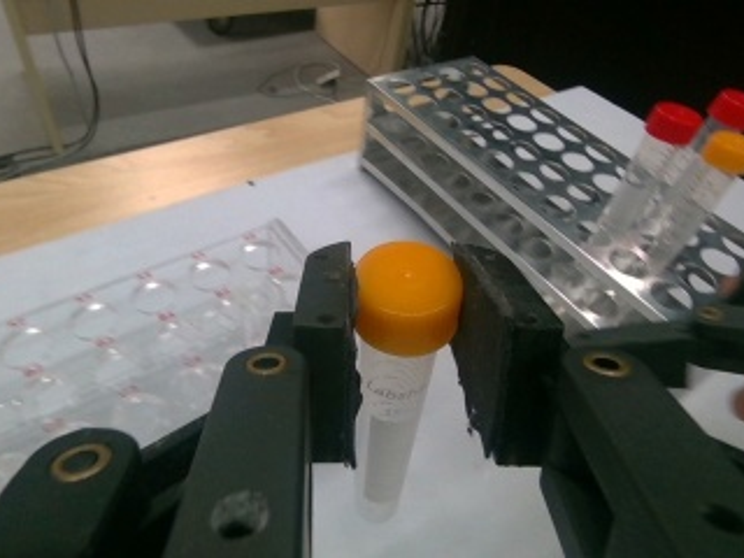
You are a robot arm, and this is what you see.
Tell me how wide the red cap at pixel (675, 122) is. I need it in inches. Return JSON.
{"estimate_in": 0.8}
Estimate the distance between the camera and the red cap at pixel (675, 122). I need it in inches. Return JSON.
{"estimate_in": 8.8}
